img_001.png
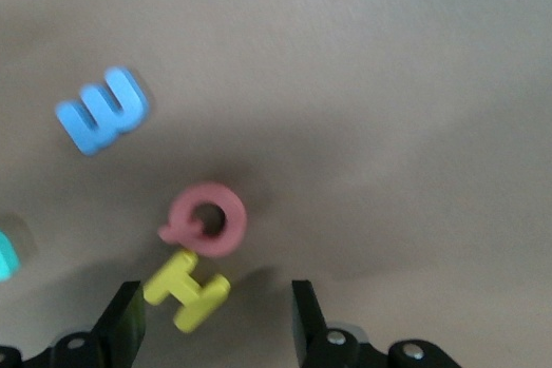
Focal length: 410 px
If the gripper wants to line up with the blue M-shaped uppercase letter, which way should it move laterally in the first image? left
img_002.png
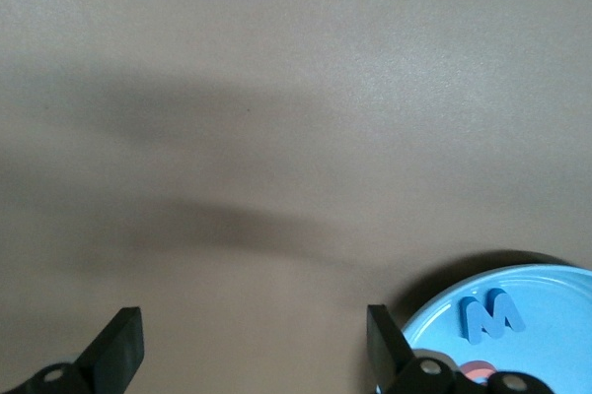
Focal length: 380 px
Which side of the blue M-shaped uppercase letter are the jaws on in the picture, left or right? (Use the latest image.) left
